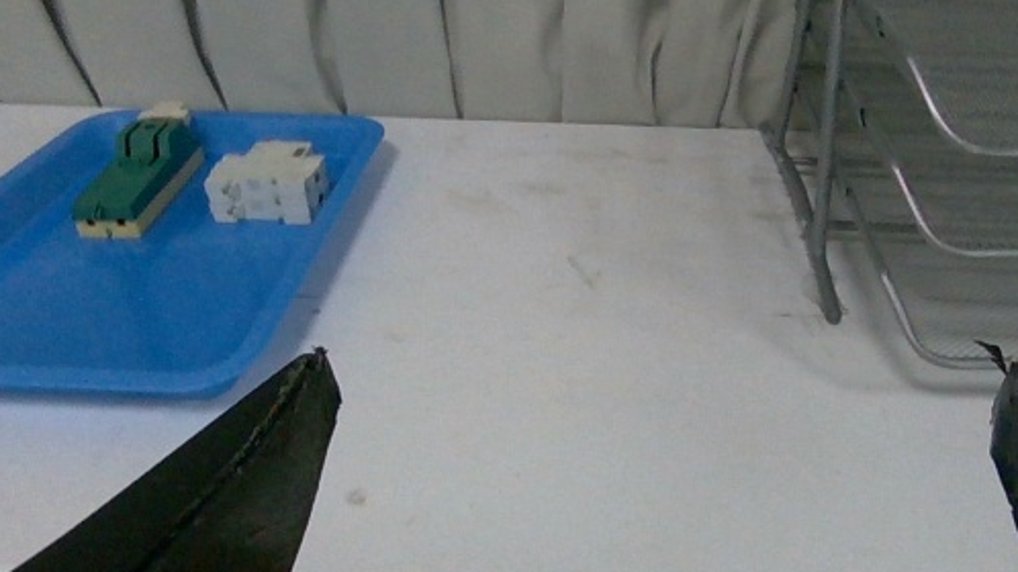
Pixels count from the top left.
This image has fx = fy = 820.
Please determine how far apart the rack located at x=826, y=97 and the green oblong block located at x=137, y=176 are.
=> 492 mm
Tell me how far into the scene the rack sits, measured from the camera.
=> 537 mm
How much is the width of the green oblong block?
=> 56 mm
